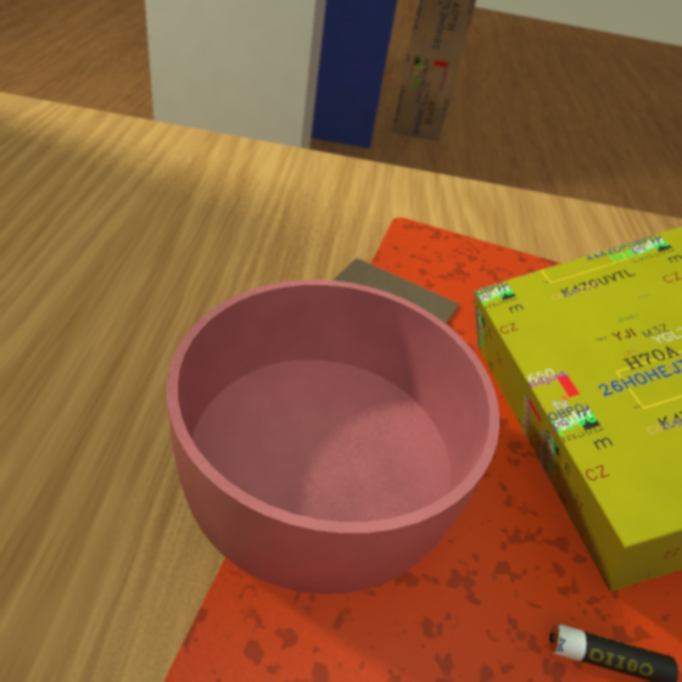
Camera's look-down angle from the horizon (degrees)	43
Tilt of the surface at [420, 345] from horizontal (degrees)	89
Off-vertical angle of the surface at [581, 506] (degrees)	21
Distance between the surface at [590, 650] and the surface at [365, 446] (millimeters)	118
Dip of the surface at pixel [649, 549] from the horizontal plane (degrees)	90
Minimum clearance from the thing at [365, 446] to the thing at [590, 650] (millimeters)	51
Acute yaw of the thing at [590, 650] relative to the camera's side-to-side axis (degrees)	13
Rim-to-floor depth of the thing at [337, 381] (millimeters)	48
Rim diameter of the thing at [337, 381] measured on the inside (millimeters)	124
